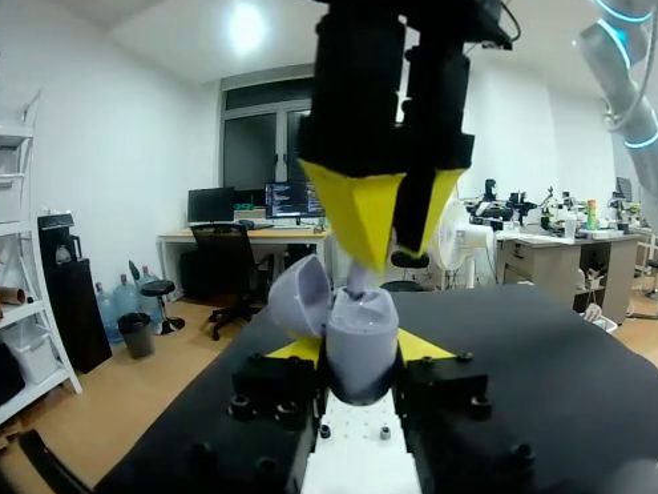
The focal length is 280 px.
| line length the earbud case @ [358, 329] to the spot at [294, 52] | 301.6 centimetres |
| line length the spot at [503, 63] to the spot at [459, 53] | 318.0 centimetres |
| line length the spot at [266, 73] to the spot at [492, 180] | 266.1 centimetres |
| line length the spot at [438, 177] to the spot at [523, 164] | 292.7 centimetres |
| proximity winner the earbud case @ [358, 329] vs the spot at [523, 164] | The earbud case @ [358, 329] |
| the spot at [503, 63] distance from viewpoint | 202.0 centimetres |
